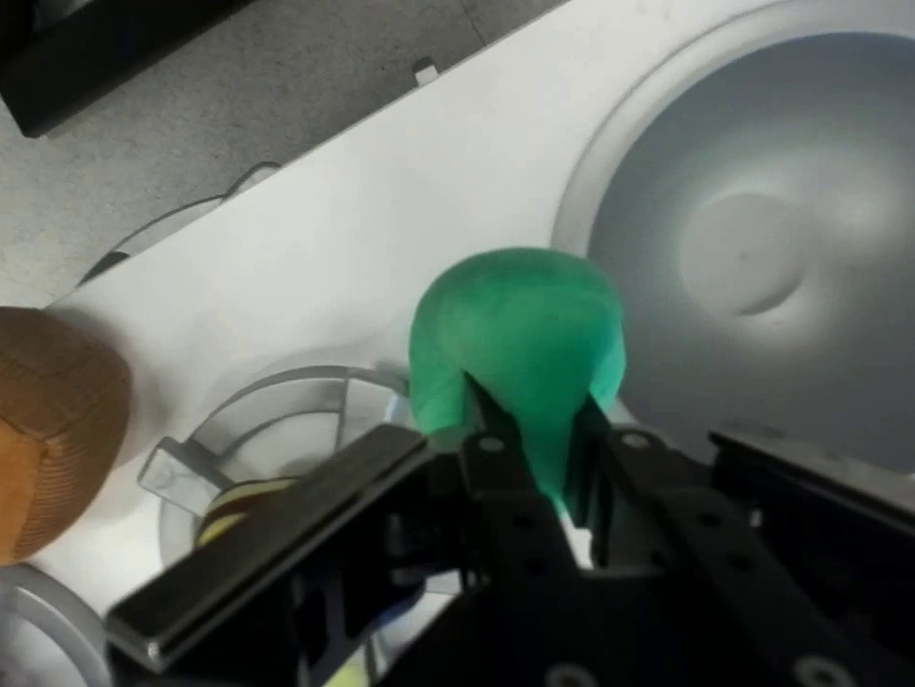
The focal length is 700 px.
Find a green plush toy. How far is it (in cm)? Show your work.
Position in the image: (515, 319)
Edges: (411, 326), (615, 401)
Apparent span = √((615 - 411)² + (401 - 326)²) = 217 px
True span ≈ 4.9 cm
Distance from the camera = focal length · true span / apparent span = 700 · 4.9 / 217 = 15.8 cm
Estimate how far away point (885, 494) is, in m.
0.11
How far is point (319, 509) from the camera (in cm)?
10.5
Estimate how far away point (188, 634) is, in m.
0.08
